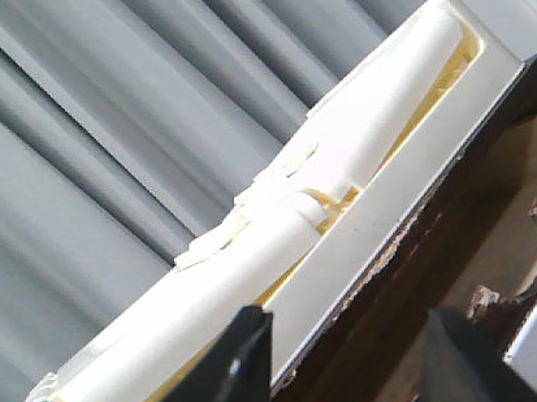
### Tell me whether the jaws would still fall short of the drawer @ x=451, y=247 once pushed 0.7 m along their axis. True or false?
false

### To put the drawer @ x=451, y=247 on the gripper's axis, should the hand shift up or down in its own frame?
down

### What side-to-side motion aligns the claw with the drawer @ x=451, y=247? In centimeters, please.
right: 8.1

